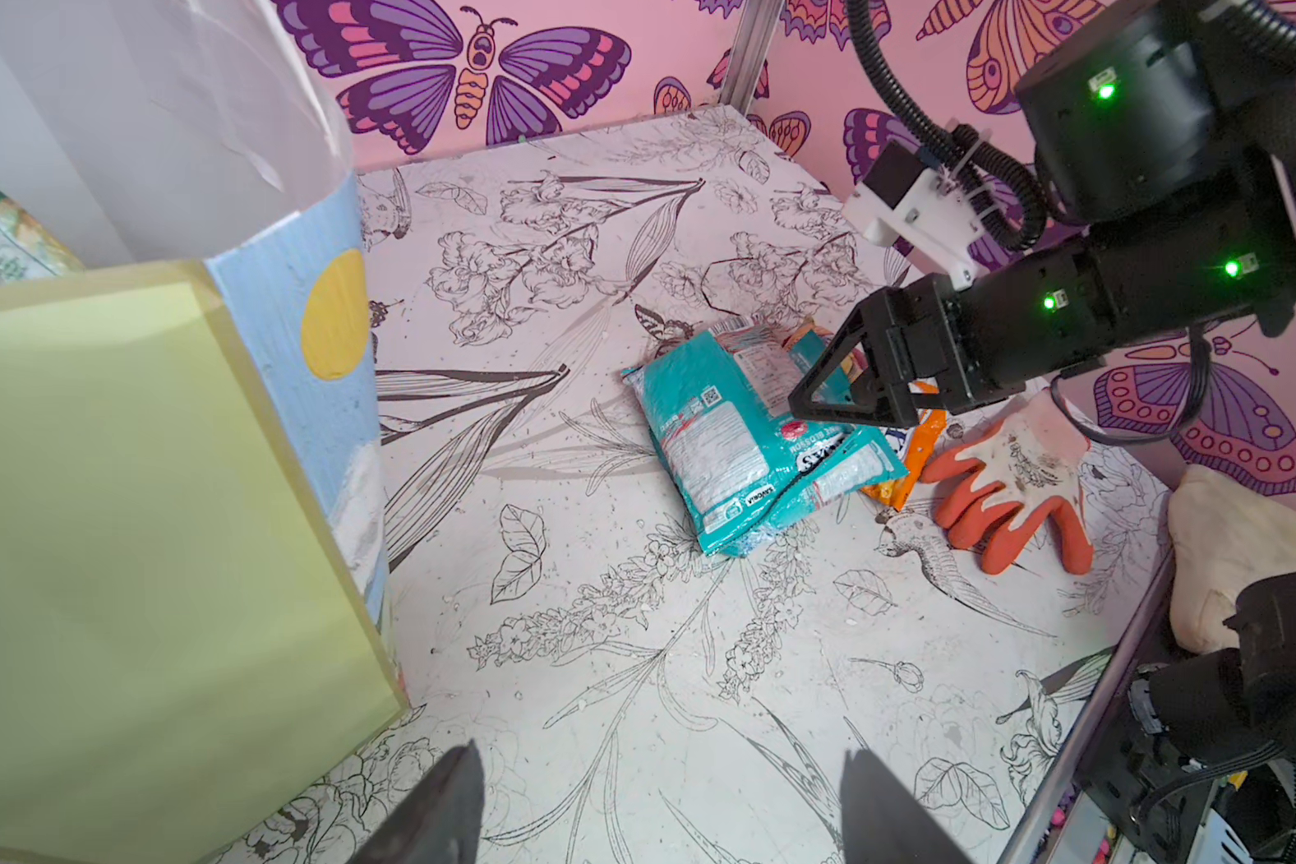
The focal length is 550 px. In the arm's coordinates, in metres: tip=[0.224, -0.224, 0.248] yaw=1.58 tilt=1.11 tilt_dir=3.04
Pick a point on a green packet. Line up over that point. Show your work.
Green packet: at (758, 468)
Going straight down, the gripper lands at: (549, 862)
Error right in the picture ≈ 0.116 m
Error up in the picture ≈ 0.209 m
Picture right, in the arm's axes = (cos(yaw), sin(yaw)) = (cos(1.58), sin(1.58)) = (-0.009, 1.000)
Picture up, in the arm's axes = (-sin(yaw), cos(yaw)) = (-1.000, -0.009)
Move = error right × picture right + error up × picture up = 0.116 × (-0.009, 1.000) + 0.209 × (-1.000, -0.009) = (-0.210, 0.114) m
New position = tip + move = (0.224, -0.224) + (-0.210, 0.114) = (0.014, -0.110) m
Length of the move = √((-0.210)² + 0.114²) = 0.239 m
Already lined up (within 0.02 m)? 0.239 ≥ 0.02, so no
